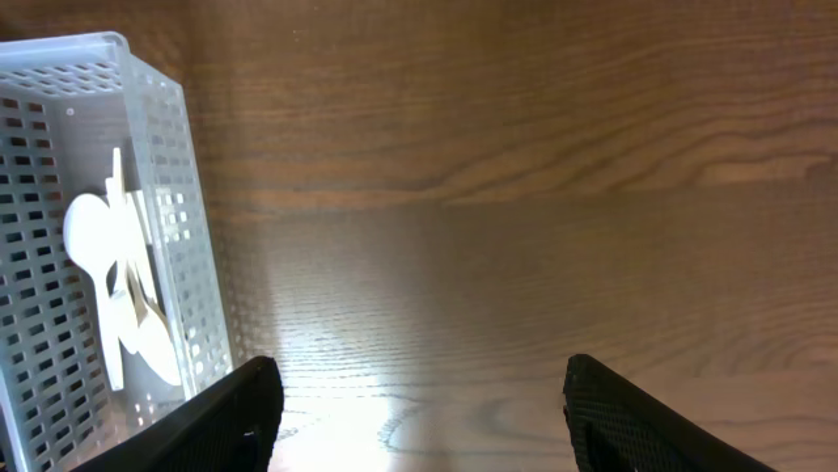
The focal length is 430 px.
The forward distance from the fingertips along the gripper's axis to the container near (88, 100) is 10.9 inches.
I need to move sideways to line up with the container near (88, 100), and the move is 10.3 inches to the left.
In the camera picture, the vertical way to aim at the container near (88, 100) is up.
For alignment with the spoon near (88, 227), the direction of travel is left.
The depth of the spoon near (88, 227) is 13.4 inches.
